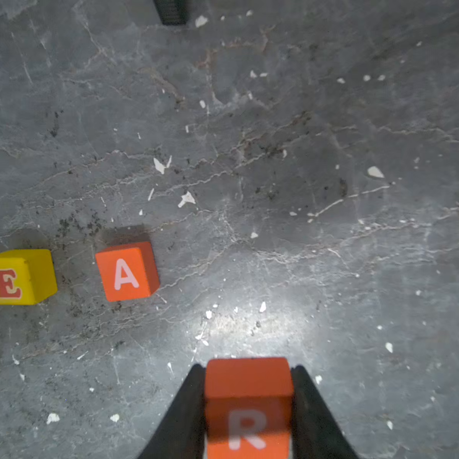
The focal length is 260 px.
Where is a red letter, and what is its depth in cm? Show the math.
Position in the image: (4, 276)
Opposite edges: (2, 270), (10, 298)
Apparent size = √((10 − 2)² + (298 − 270)²) = 29 px
Actual size ≈ 1.7 cm
Depth = focal length × actual size ÷ apparent size = 260 × 1.7 ÷ 29 = 15.2 cm
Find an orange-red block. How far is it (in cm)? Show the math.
Position in the image: (127, 266)
Opposite edges: (121, 245), (134, 299)
Apparent size = √((134 − 121)² + (299 − 245)²) = 56 px
Actual size ≈ 3.2 cm
Depth = focal length × actual size ÷ apparent size = 260 × 3.2 ÷ 56 = 14.9 cm
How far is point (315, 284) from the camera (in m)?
0.16
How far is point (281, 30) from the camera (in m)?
0.14
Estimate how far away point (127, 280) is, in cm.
15.6
